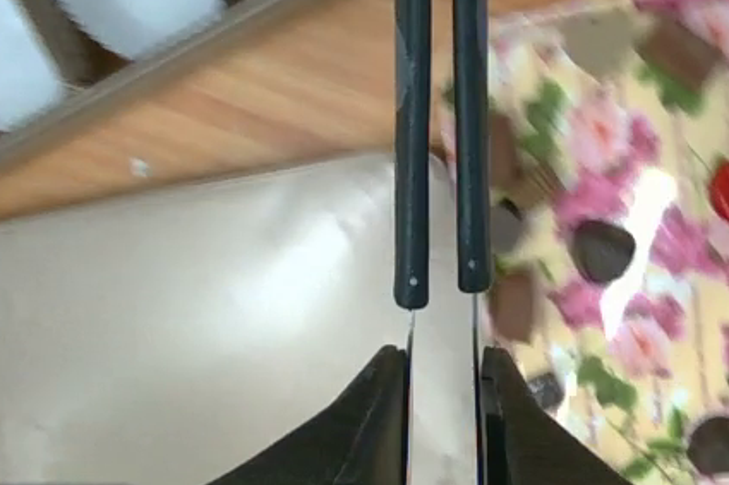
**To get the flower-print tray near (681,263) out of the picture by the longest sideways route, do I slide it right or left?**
Left

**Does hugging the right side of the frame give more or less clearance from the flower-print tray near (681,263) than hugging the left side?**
Less

